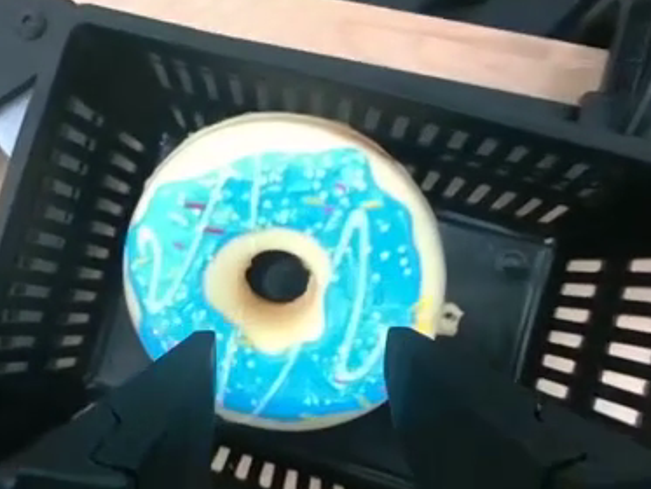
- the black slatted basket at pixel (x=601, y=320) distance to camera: 14.8 cm.
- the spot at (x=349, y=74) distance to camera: 12.5 cm.
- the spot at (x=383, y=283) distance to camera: 13.1 cm.
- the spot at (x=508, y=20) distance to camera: 52.8 cm.
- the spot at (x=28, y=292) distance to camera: 14.0 cm.
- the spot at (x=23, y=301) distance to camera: 13.8 cm.
